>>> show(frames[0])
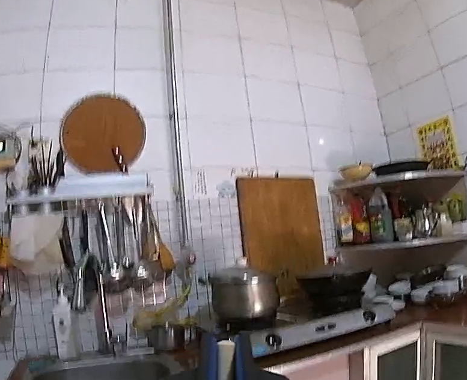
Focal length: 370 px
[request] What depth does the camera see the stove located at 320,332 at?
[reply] About 1.16 metres.
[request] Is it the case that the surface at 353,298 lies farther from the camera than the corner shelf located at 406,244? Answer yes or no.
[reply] no
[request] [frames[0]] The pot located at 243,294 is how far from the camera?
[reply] Approximately 1.21 metres.
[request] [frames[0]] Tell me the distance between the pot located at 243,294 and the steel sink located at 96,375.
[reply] That's roughly 0.56 metres.
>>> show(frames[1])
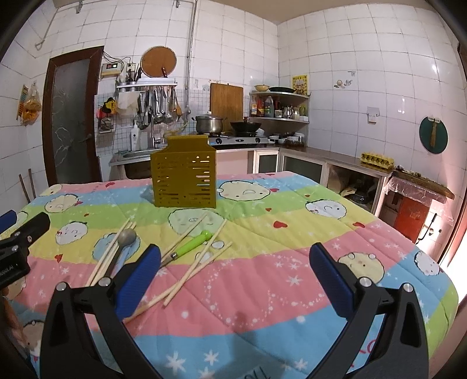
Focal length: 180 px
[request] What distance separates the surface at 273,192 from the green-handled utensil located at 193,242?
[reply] I'd say 0.28 metres.
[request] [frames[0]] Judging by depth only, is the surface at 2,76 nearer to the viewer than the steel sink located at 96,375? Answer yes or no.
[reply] no
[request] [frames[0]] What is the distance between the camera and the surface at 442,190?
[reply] Roughly 1.75 metres from the viewpoint.
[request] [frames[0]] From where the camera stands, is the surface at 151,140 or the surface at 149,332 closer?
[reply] Pretty sure it's the surface at 149,332.
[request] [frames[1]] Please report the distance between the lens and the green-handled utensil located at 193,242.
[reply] Roughly 0.28 metres from the viewpoint.
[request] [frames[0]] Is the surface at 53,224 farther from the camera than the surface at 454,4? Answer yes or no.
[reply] no
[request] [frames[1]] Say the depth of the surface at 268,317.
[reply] Somewhere near 0.16 metres.
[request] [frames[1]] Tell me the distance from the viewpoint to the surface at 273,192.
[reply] It's about 0.49 metres away.
